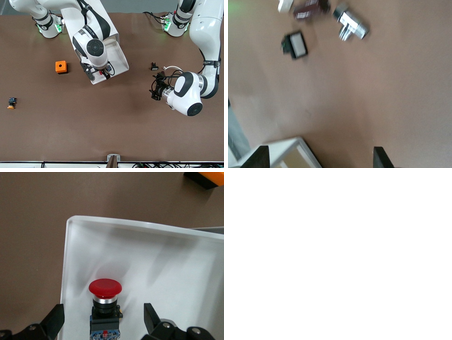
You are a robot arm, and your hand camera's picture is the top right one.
The side of the gripper that the metal fitting at (351, 24) is on is the right.
The range from the camera to the metal fitting at (351, 24) is 26 cm.
The end-effector-frame vertical offset from the gripper line to the metal fitting at (351, 24) comes out to 15 cm up.
